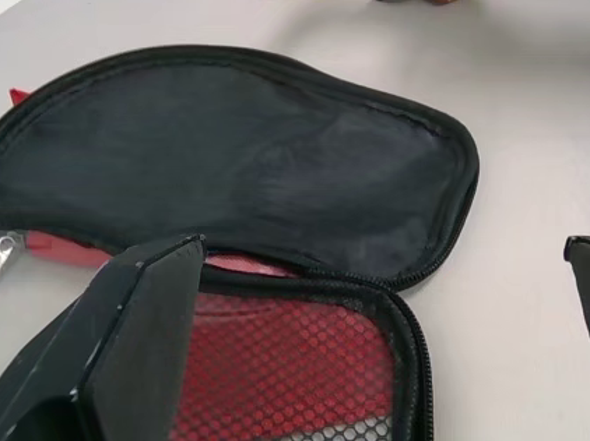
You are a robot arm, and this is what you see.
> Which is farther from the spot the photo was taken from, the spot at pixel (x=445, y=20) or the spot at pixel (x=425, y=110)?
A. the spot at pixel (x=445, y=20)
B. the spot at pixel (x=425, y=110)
A.
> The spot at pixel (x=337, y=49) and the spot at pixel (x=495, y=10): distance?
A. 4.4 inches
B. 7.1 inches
A.
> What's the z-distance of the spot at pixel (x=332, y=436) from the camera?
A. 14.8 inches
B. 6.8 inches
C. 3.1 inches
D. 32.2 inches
B.
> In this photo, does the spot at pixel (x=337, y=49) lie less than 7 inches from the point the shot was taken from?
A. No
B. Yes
A.
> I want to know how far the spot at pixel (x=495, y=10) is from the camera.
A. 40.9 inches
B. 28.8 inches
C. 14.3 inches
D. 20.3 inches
C.
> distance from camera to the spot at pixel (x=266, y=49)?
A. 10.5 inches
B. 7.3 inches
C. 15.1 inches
C.
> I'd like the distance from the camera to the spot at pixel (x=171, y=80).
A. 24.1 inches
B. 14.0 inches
B.
